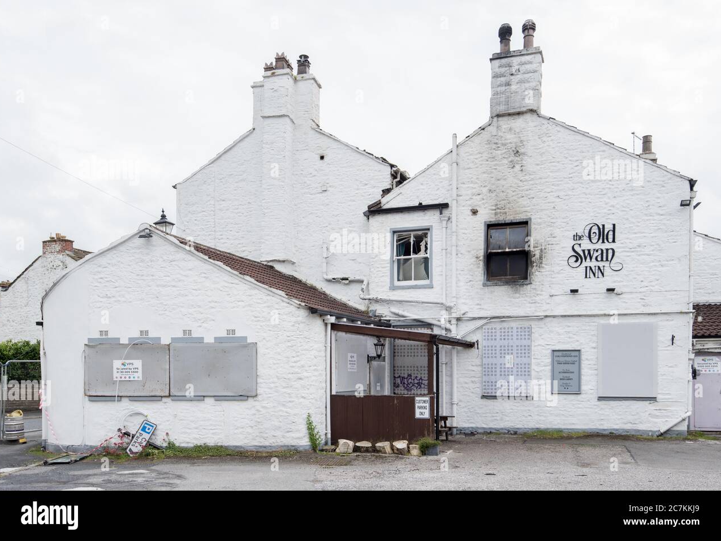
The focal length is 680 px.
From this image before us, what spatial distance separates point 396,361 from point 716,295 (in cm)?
985

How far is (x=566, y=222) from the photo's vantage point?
17487mm

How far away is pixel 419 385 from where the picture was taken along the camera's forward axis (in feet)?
60.6

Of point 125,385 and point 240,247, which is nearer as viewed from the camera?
point 125,385

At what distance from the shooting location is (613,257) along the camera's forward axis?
1702 cm

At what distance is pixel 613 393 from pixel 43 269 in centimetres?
2377

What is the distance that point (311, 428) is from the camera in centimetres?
1409

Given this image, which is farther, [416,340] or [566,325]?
[566,325]

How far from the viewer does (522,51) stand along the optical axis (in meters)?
18.3

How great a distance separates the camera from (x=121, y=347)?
14857 millimetres

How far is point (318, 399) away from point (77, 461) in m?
5.06

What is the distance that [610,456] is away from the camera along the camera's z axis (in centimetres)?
1351

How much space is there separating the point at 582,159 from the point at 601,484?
31.3ft

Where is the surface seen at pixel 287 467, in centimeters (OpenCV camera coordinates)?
(-134, 360, 1248)

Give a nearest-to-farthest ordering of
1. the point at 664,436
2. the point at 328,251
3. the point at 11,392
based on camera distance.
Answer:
the point at 664,436
the point at 328,251
the point at 11,392

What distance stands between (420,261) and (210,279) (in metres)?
6.37

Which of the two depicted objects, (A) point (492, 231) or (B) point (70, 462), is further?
(A) point (492, 231)

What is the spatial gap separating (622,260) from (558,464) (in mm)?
6486

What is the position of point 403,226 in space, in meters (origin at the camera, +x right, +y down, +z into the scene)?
(1.18, -1.21, 18.73)

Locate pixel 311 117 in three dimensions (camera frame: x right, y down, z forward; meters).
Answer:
(-1.49, -4.66, 20.80)

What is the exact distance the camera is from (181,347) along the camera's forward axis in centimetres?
1465

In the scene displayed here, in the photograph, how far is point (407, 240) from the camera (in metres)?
19.0

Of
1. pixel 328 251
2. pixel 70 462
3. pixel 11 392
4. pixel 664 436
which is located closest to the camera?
pixel 70 462
